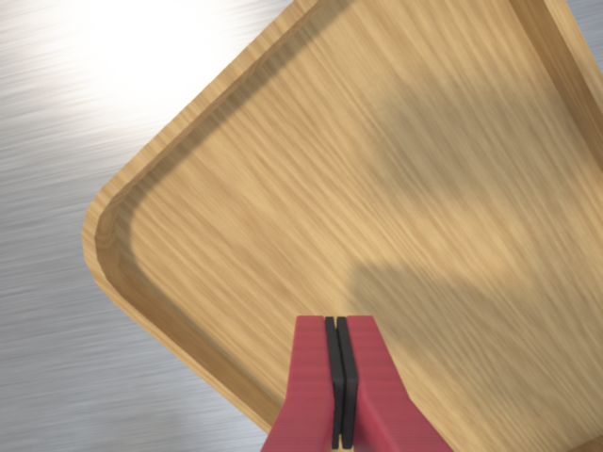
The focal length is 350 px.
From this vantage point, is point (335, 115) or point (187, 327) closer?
point (335, 115)

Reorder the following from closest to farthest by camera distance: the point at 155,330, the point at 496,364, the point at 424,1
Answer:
the point at 424,1
the point at 155,330
the point at 496,364

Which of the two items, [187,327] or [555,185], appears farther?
[187,327]

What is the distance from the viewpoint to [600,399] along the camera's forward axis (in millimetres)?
158

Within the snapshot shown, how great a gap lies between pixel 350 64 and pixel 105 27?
7.9cm

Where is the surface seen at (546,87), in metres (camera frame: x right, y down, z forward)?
(0.080, -0.045, 0.113)

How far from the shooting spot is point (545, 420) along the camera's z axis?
16.2cm

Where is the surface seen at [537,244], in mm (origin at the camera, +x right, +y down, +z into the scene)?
(89, 7, 132)

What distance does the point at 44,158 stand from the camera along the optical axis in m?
0.126

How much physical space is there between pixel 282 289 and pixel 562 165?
0.365 ft

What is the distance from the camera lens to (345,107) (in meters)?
0.116

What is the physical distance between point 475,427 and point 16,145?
0.742ft

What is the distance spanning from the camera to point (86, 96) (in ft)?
0.388

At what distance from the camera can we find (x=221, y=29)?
4.36 inches

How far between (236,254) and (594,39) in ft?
0.459

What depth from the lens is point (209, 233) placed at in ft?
0.432

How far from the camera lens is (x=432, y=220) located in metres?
0.129

